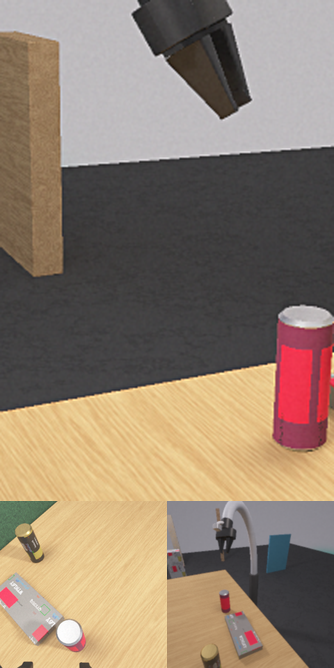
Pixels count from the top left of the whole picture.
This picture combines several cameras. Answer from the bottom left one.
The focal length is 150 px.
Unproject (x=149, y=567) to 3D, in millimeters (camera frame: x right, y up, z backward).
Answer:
(203, 53, -510)

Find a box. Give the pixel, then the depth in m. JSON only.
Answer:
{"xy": [28, 608], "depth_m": 0.437}

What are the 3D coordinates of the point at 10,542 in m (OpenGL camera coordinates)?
(-0.298, 0.169, -0.612)

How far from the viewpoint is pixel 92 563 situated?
532 millimetres

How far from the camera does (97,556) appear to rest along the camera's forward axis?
54.6 centimetres

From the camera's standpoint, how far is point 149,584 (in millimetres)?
482

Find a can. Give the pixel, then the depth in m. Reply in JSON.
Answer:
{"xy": [70, 635], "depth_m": 0.290}

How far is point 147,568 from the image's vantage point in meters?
0.508

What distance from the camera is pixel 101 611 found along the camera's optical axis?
44.9 centimetres

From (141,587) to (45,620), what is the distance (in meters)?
0.295

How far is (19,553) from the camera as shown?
1.909 feet

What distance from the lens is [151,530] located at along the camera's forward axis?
0.583 m

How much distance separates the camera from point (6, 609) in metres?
0.440
